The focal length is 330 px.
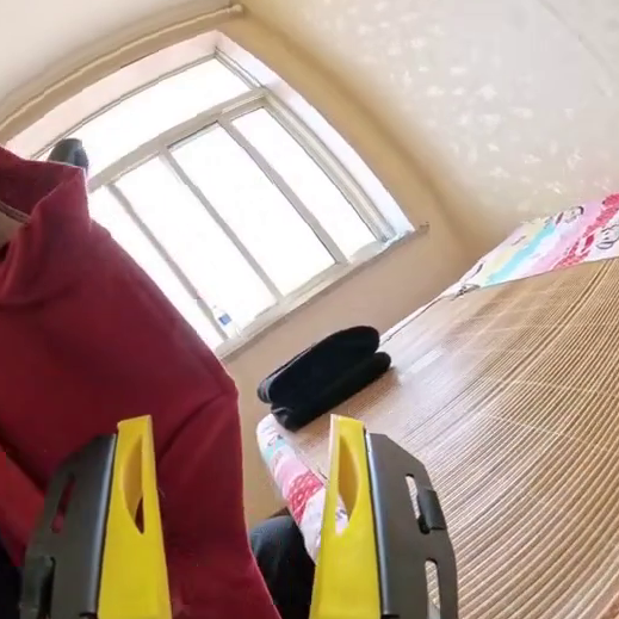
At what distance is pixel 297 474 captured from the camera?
0.742 m

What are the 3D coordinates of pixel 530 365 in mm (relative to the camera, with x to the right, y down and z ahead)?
(432, 73, 590)

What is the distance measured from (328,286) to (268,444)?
125.1 centimetres

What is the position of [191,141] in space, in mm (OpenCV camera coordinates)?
(-848, -1411, 2520)

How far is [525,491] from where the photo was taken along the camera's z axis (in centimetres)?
32.5

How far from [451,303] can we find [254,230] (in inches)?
58.51

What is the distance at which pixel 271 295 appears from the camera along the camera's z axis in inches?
90.40

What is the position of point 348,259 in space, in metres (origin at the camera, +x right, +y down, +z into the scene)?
(0.279, -0.356, 2.425)

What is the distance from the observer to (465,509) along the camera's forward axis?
1.144ft

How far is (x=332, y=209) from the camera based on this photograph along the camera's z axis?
2.578 m

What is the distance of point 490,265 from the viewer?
1.574 metres

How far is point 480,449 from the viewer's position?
453mm

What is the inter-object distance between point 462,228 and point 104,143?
9.302ft

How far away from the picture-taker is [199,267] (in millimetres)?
2282

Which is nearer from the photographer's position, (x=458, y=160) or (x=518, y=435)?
(x=518, y=435)

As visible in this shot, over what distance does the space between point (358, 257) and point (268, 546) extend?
2057 millimetres

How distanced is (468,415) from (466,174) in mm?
2008

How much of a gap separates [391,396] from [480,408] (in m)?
0.333

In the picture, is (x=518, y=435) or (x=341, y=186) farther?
(x=341, y=186)

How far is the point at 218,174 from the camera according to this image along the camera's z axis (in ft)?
8.121
